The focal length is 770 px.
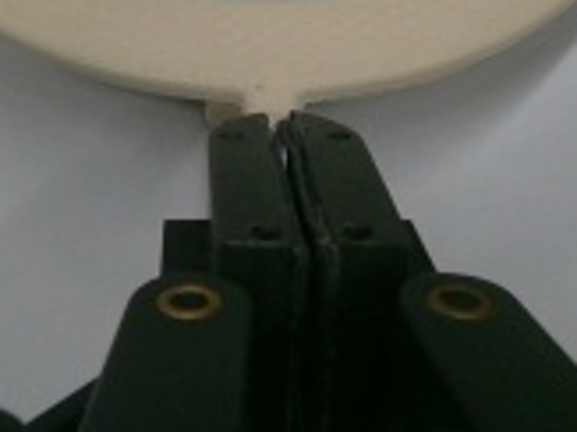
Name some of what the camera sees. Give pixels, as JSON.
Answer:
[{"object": "top hanger", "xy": [281, 37]}]

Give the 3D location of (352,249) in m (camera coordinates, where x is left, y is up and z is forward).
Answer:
(-0.006, -0.003, 0.078)

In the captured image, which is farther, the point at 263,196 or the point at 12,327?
the point at 12,327

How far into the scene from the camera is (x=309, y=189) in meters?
0.09

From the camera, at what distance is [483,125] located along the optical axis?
5.59 inches

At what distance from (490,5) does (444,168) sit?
30 millimetres

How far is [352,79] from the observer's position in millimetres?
114

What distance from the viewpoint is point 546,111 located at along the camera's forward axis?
144mm

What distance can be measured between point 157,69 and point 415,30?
0.132 ft

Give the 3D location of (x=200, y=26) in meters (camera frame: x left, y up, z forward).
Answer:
(0.014, 0.029, 0.116)

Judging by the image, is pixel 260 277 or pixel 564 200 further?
pixel 564 200

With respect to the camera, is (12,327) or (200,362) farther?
(12,327)

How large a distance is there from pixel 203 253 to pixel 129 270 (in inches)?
1.72

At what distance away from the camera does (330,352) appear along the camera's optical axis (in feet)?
0.27

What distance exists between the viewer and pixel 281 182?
9.0 cm

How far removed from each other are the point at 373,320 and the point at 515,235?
6.3 centimetres

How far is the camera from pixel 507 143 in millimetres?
141

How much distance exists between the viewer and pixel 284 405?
0.08 metres
